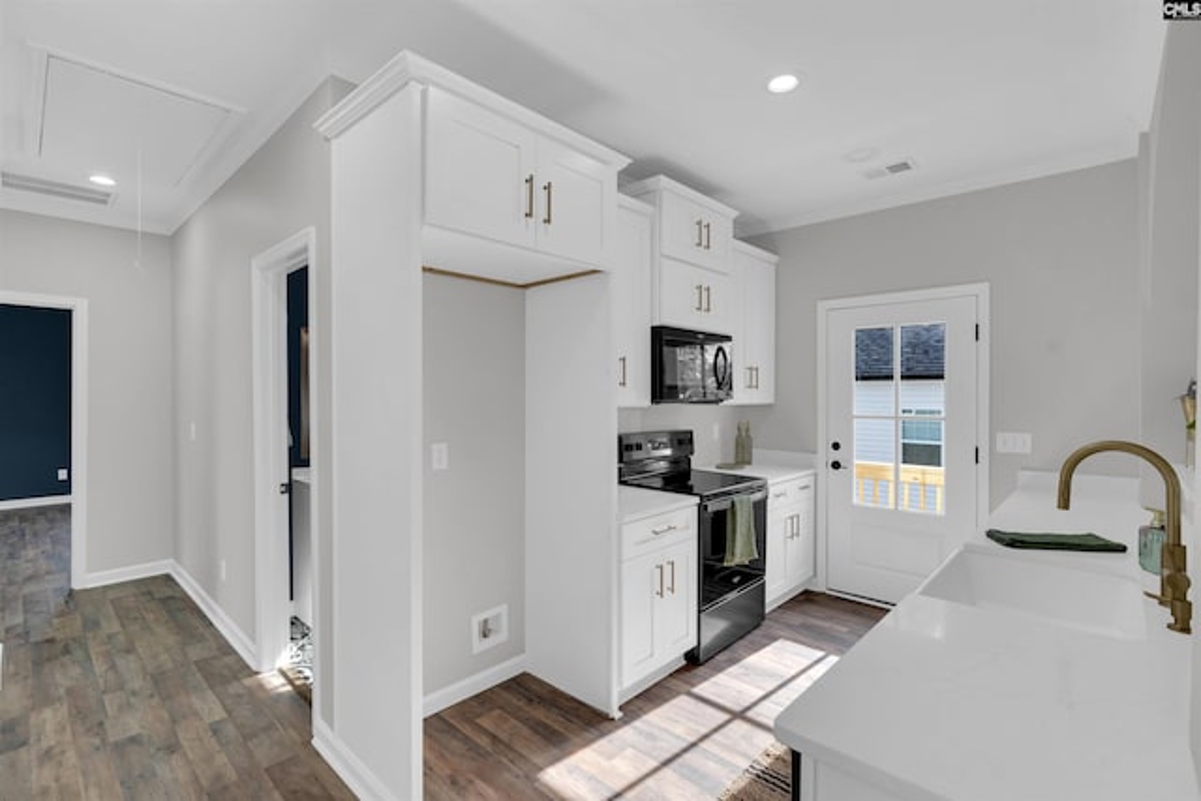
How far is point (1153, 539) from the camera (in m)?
1.387
